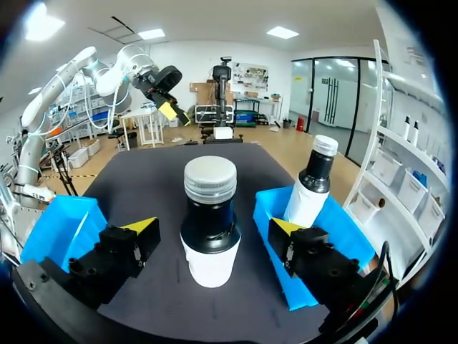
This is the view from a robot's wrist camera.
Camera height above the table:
10.0 in
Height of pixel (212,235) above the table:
5.6 in
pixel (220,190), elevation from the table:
7.4 in
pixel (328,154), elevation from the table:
7.4 in
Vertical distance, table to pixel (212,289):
0.0 in
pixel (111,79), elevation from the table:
12.5 in
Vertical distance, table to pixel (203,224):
6.1 in
